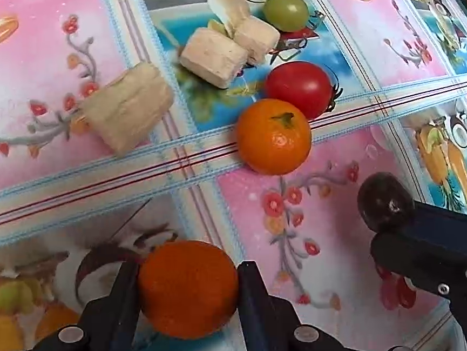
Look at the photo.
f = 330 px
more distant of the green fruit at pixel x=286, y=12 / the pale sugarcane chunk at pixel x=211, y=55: green fruit
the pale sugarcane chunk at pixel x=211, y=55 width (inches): 1.1
